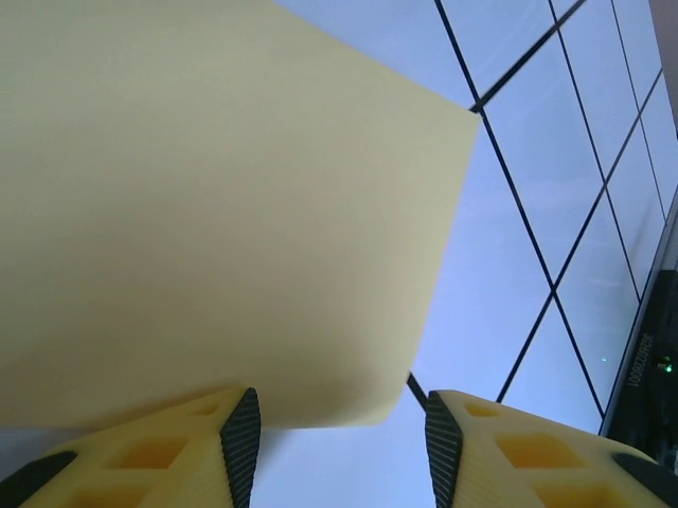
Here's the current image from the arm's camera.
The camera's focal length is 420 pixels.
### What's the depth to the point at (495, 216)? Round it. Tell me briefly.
Roughly 17 cm from the viewpoint.

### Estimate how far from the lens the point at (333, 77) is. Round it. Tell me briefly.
12 cm.

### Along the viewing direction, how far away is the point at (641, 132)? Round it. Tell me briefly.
Maybe 31 cm.

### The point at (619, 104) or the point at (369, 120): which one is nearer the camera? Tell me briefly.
The point at (369, 120).

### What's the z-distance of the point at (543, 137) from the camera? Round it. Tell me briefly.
21 cm from the camera.

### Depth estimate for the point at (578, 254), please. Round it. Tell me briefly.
It's about 23 cm away.

